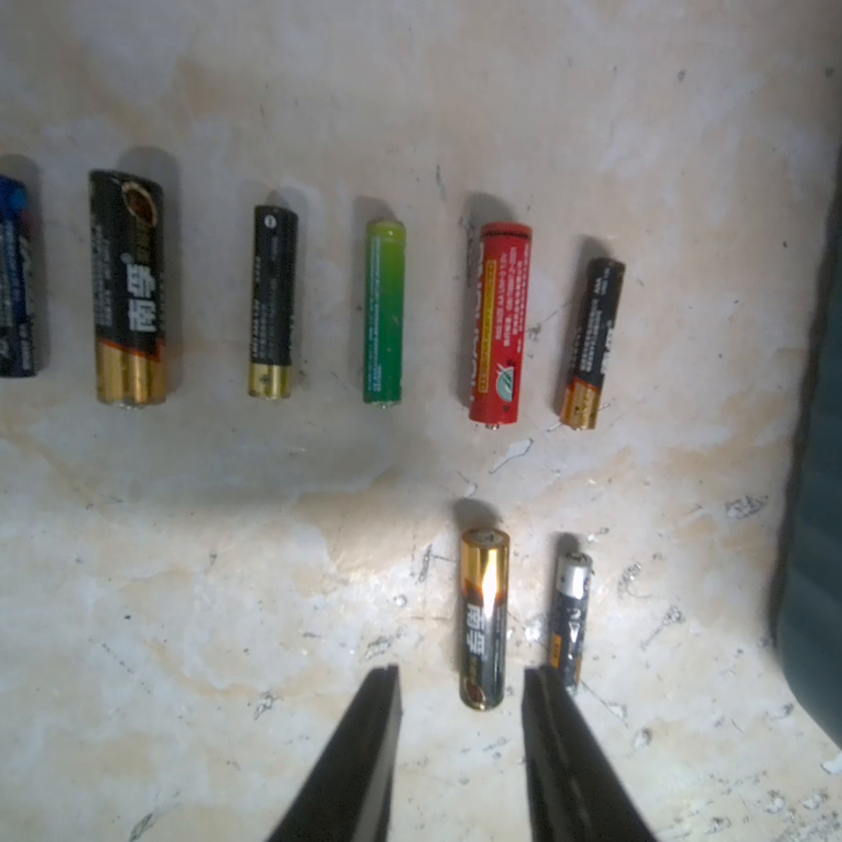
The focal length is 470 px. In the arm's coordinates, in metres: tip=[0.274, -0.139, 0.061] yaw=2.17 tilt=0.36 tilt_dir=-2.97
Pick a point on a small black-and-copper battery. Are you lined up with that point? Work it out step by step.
Small black-and-copper battery: at (483, 542)
Going straight down, the gripper lands at: (449, 576)
Gap right in the picture ≈ 0.008 m
Gap up in the picture ≈ 0.014 m
Picture right, in the arm's axes = (cos(yaw), sin(yaw)) = (cos(2.17), sin(2.17)) = (-0.564, 0.826)
Picture up, in the arm's axes = (-sin(yaw), cos(yaw)) = (-0.826, -0.564)
Move = gap right × picture right + gap up × picture up = 0.008 × (-0.564, 0.826) + 0.014 × (-0.826, -0.564) = (-0.016, -0.001) m
New position = tip + move = (0.274, -0.139) + (-0.016, -0.001) = (0.258, -0.140) m
Distance to move = √((-0.016)² + (-0.001)²) = 0.016 m
Lined up (within 0.02 m)? 0.016 < 0.02, so yes
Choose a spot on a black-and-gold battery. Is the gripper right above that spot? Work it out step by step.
Black-and-gold battery: at (273, 220)
Going straight down, the gripper lands at: (449, 576)
Gap right in the picture ≈ -0.043 m
Gap up in the picture ≈ 0.092 m
Picture right, in the arm's axes = (cos(yaw), sin(yaw)) = (cos(2.17), sin(2.17)) = (-0.564, 0.826)
Picture up, in the arm's axes = (-sin(yaw), cos(yaw)) = (-0.826, -0.564)
Move = gap right × picture right + gap up × picture up = -0.043 × (-0.564, 0.826) + 0.092 × (-0.826, -0.564) = (-0.052, -0.087) m
New position = tip + move = (0.274, -0.139) + (-0.052, -0.087) = (0.222, -0.226) m
Distance to move = √((-0.052)² + (-0.087)²) = 0.101 m
Lined up (within 0.02 m)? 0.101 ≥ 0.02, so no
